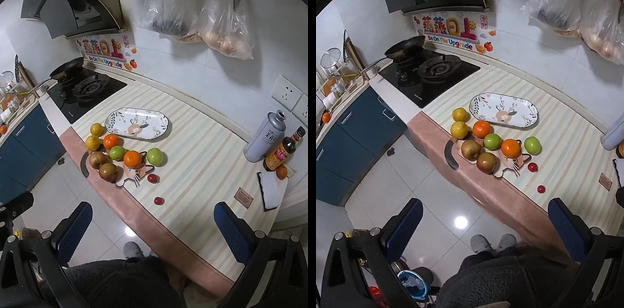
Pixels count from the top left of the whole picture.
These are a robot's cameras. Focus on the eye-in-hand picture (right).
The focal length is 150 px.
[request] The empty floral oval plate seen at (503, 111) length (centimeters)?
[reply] about 28.8 centimeters
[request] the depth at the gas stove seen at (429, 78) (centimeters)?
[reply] about 71.1 centimeters
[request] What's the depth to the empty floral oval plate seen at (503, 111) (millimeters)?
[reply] about 602 millimeters
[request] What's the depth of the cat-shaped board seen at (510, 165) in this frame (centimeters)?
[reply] about 50.8 centimeters
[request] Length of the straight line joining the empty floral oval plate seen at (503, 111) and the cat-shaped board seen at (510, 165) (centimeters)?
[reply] about 23.5 centimeters
